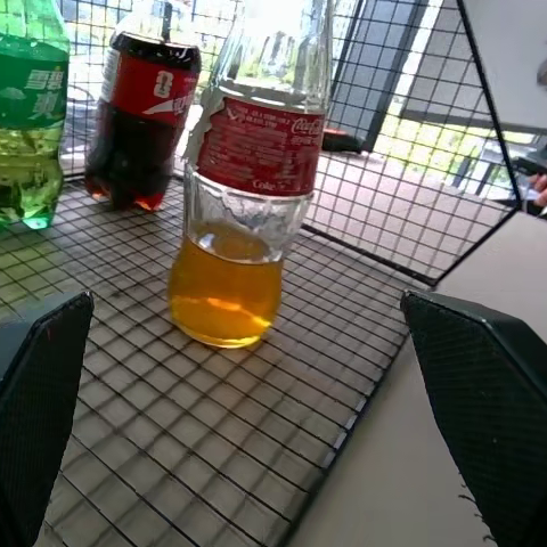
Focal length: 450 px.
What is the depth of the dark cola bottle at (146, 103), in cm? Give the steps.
Actual size ≈ 5.8 cm
Endpoints: (102, 93), (187, 114)
Size in the image = √((187 − 102)² + (114 − 93)²) = 88 px
Distance from the camera = focal length × actual size ÷ size in the image = 450 × 5.8 ÷ 88 = 29.7 cm
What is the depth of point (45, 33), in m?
0.223
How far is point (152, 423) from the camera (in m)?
0.169
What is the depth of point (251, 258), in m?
0.203
